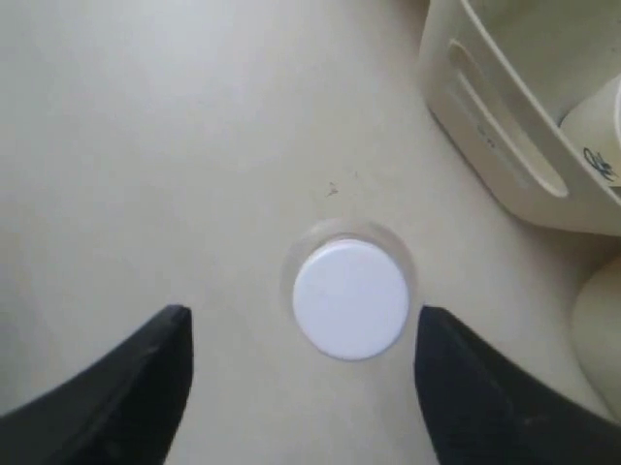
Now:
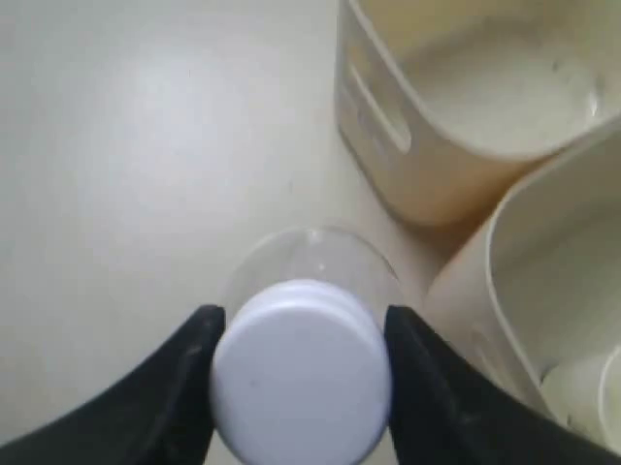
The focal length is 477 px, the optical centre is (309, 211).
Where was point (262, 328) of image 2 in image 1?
moved
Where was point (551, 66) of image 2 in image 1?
out of view
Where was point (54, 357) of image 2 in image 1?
[34, 185]
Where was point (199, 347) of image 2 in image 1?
on the gripper
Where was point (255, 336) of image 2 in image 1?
moved
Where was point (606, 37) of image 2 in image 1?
out of view
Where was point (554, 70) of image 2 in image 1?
out of view
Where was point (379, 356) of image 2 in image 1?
moved
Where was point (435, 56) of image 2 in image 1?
out of view
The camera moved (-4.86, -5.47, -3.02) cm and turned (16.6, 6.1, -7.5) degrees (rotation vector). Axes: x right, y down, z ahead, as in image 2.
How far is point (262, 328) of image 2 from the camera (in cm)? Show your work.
Same point in image 1: it moved, so can't triangulate
Depth by eye ≈ 9.5 cm
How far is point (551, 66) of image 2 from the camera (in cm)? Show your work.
Same point in image 1: out of view, so can't triangulate
Depth by eye ≈ 42.7 cm
